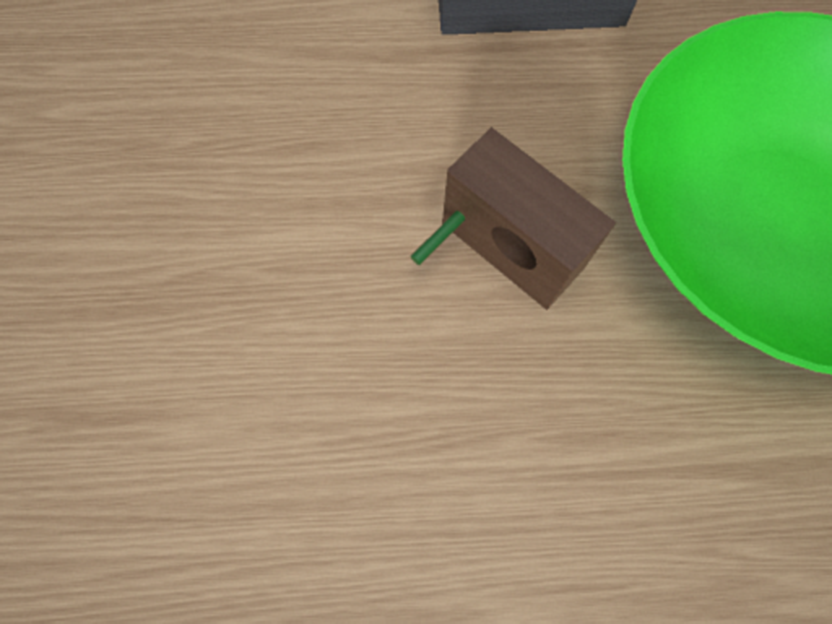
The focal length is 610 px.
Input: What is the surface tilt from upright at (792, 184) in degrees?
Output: 90°
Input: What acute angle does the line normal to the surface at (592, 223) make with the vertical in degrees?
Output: 0°
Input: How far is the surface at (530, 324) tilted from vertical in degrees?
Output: 90°
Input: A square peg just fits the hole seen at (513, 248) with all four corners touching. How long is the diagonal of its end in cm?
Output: 2.4 cm
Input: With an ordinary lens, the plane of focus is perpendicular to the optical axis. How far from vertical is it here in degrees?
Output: 72°
